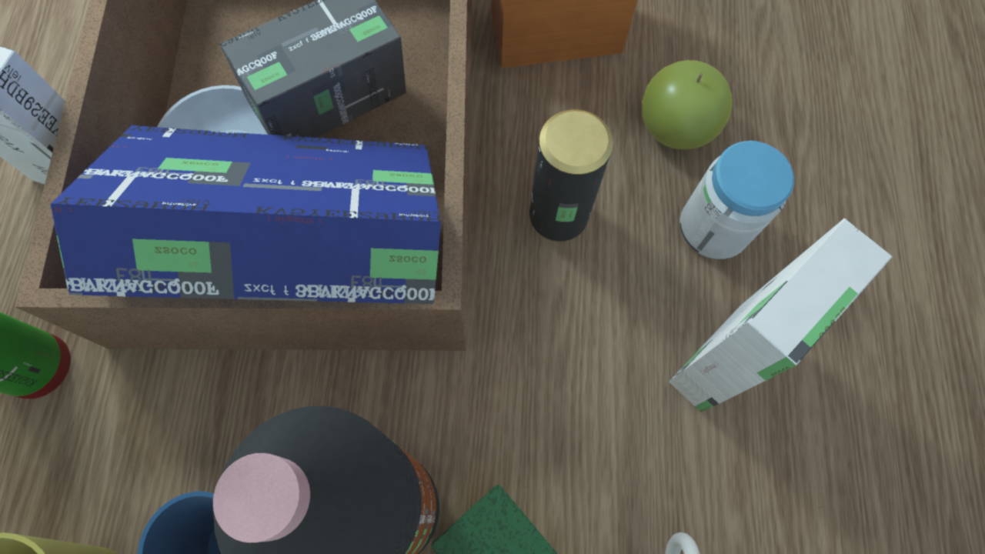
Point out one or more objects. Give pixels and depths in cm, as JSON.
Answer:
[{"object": "jar", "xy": [736, 199], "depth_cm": 51.1}, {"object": "can", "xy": [569, 173], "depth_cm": 48.8}]

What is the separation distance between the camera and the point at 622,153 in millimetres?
640

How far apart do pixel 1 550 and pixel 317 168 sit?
12.71 inches

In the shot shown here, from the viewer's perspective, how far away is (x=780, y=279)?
17.61 inches

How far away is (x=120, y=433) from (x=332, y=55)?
346 mm

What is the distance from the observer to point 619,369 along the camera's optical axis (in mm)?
572

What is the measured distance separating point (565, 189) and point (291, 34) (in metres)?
0.25

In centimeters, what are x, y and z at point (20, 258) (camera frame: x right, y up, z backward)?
(-41.3, 1.6, -60.1)

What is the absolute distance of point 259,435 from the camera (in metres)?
0.31

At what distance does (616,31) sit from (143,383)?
1.704 ft

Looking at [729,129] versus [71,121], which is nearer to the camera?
[71,121]

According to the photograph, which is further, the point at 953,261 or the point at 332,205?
the point at 953,261

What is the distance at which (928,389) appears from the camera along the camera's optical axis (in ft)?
1.86

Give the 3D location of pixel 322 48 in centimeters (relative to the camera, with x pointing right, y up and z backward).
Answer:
(-13.4, 18.0, -53.9)

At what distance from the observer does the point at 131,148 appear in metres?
0.48

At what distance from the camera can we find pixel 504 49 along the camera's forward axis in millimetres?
642

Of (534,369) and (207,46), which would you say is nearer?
(534,369)

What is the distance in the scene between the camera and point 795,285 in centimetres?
40.3
